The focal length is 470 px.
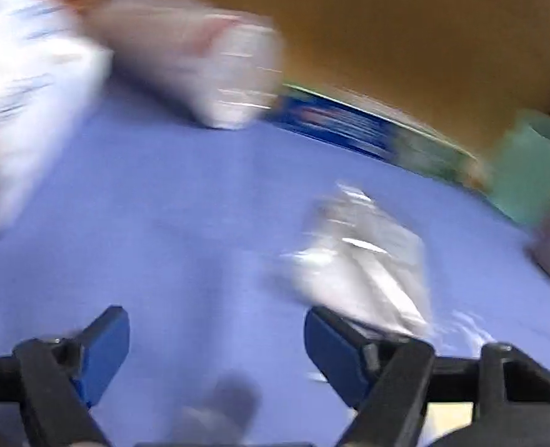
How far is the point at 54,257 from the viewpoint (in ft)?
0.550

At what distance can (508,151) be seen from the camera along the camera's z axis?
418 millimetres

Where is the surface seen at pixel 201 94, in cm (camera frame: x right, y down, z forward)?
(-4.8, -8.6, 30.2)

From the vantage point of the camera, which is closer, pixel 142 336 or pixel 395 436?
pixel 395 436

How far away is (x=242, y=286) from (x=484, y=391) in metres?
0.128

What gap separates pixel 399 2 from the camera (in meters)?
0.415

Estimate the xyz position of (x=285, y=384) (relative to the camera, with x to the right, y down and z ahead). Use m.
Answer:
(0.005, 0.058, 0.163)

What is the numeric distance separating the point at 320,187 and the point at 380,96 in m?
0.209

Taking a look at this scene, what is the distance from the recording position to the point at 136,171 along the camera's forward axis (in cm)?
24.1

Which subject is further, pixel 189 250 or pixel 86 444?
pixel 189 250

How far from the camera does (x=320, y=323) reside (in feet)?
0.412

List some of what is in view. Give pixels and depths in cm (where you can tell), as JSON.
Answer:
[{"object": "blue cloth", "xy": [150, 216], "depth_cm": 21.3}, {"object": "crinkled clear bag", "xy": [367, 266]}]

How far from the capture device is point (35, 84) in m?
0.182

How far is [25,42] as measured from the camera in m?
0.192

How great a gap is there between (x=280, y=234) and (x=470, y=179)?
294mm

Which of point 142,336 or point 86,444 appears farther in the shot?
point 142,336

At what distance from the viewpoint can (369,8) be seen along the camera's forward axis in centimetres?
42.0

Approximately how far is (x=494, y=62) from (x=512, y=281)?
0.867 ft
